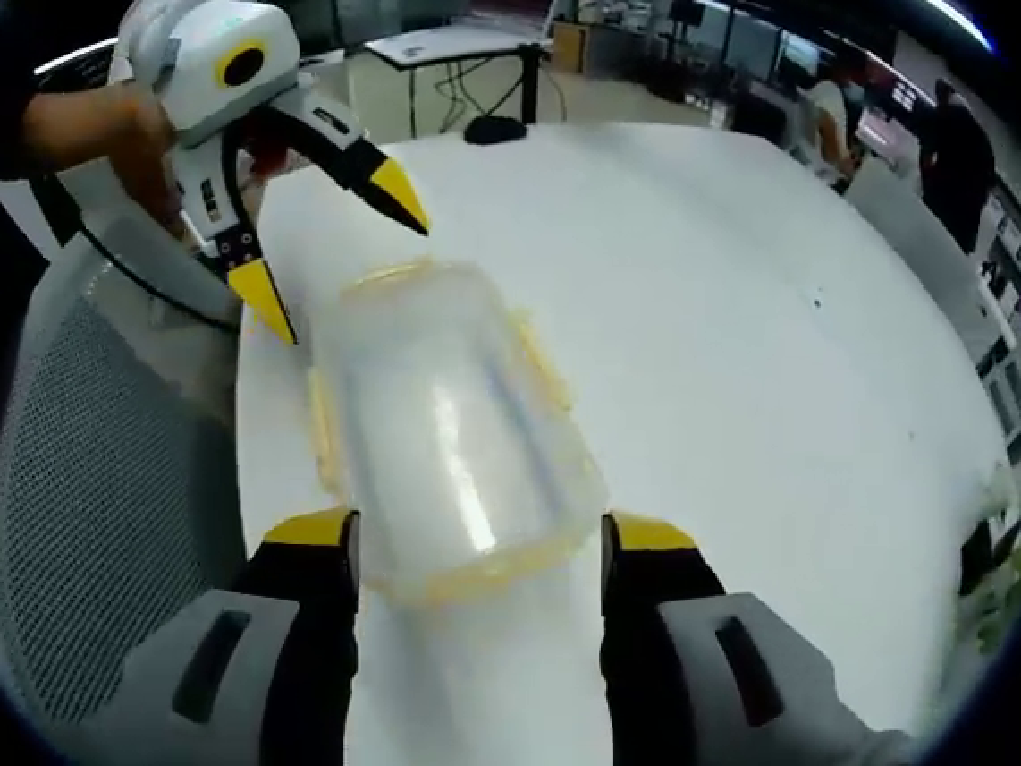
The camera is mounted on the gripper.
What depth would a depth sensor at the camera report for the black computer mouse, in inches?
~19.6 in.
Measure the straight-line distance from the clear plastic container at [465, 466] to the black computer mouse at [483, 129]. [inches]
~19.1 in.
